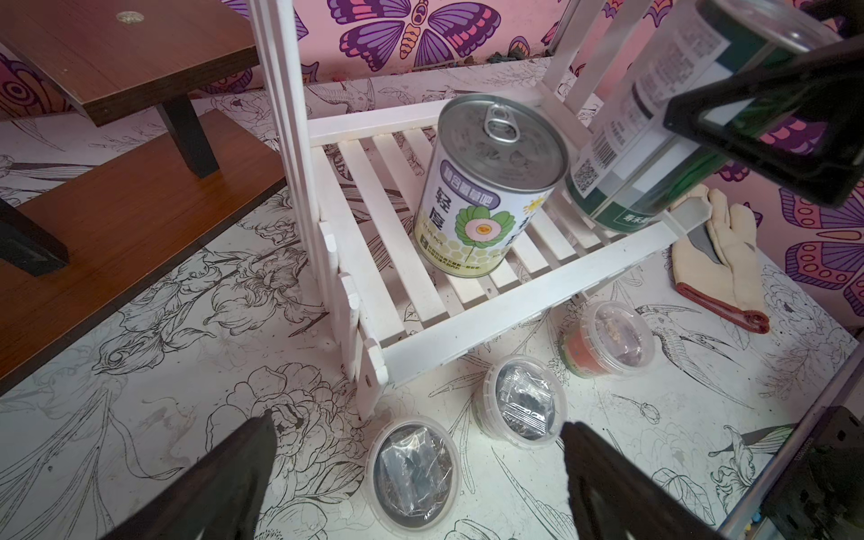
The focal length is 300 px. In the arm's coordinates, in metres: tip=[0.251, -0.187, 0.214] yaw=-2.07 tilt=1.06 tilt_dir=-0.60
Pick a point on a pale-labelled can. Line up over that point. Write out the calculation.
Pale-labelled can: at (486, 188)
Going straight down, the gripper lands at: (382, 457)
Error right in the image: about 0.031 m
Error up in the image: about 0.101 m
Image right, in the arm's axes = (cos(yaw), sin(yaw)) = (cos(-2.07), sin(-2.07)) = (-0.479, -0.878)
Image up, in the arm's axes = (-sin(yaw), cos(yaw)) = (0.878, -0.479)
Move = error right * image right + error up * image up = 0.031 * (-0.479, -0.878) + 0.101 * (0.878, -0.479) = (0.074, -0.076) m
Target = tip + move = (0.251, -0.187) + (0.074, -0.076) = (0.325, -0.263) m
Length of the move = sqrt(0.074^2 + (-0.076)^2) = 0.106 m
Lined up before moving (within 0.02 m)? 0.106 >= 0.02, so no
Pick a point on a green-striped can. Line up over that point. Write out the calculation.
Green-striped can: at (654, 118)
Going straight down, the gripper lands at: (382, 457)
Error right in the image: about 0.134 m
Error up in the image: about 0.154 m
Image right, in the arm's axes = (cos(yaw), sin(yaw)) = (cos(-2.07), sin(-2.07)) = (-0.479, -0.878)
Image up, in the arm's axes = (-sin(yaw), cos(yaw)) = (0.878, -0.479)
Move = error right * image right + error up * image up = 0.134 * (-0.479, -0.878) + 0.154 * (0.878, -0.479) = (0.071, -0.191) m
Target = tip + move = (0.251, -0.187) + (0.071, -0.191) = (0.322, -0.378) m
Length of the move = sqrt(0.071^2 + (-0.191)^2) = 0.204 m
Lined up before moving (within 0.02 m)? 0.204 >= 0.02, so no
